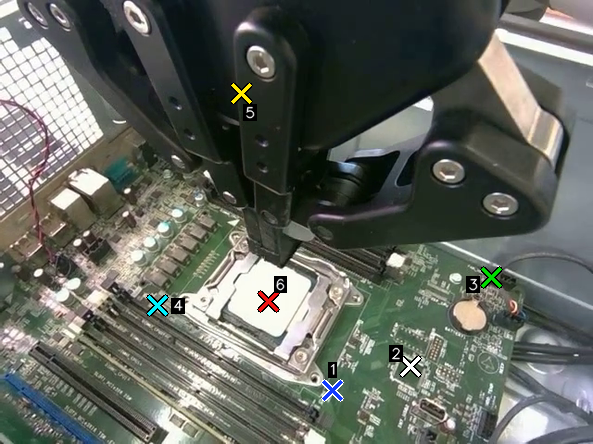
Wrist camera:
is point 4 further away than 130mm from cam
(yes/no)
yes

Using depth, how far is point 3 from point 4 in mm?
about 224mm

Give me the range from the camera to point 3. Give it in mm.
about 250mm

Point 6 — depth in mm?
about 230mm

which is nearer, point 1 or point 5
point 5

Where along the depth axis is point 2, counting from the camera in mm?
about 216mm

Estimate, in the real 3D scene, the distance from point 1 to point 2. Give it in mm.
about 49mm

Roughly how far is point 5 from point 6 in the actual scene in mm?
about 173mm

